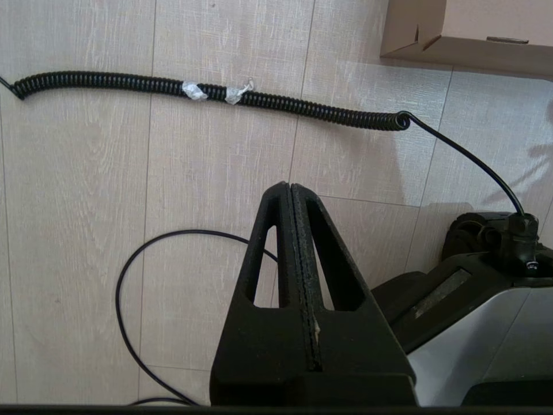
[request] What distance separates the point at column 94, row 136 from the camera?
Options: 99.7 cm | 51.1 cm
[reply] 51.1 cm
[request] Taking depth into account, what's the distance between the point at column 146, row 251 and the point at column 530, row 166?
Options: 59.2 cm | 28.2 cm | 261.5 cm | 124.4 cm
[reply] 59.2 cm
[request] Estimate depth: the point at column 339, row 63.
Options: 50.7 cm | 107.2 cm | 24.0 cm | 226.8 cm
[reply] 50.7 cm
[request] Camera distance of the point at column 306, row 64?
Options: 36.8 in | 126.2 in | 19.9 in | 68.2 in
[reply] 19.9 in
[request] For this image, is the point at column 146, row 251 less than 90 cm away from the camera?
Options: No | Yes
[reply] Yes
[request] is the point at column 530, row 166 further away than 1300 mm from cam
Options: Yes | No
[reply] No
